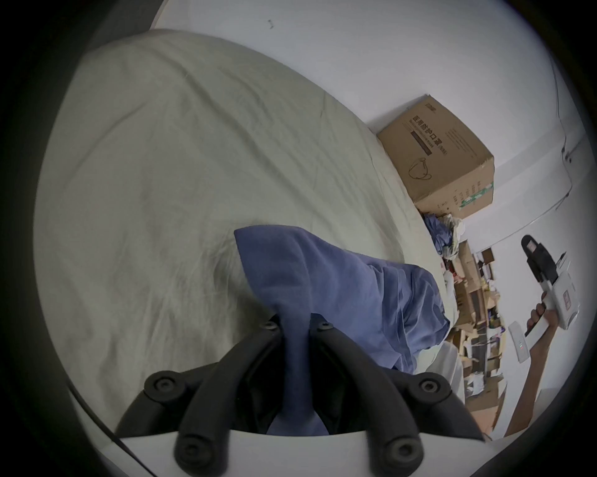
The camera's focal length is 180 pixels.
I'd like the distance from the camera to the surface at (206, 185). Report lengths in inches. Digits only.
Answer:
5.3
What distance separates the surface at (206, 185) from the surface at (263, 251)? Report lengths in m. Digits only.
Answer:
0.078
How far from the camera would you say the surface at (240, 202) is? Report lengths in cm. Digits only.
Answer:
14.9
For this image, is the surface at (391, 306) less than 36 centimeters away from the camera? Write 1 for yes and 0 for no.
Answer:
1
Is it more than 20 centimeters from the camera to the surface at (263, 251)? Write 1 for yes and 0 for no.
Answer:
0
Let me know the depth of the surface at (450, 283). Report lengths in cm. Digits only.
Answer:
60.1
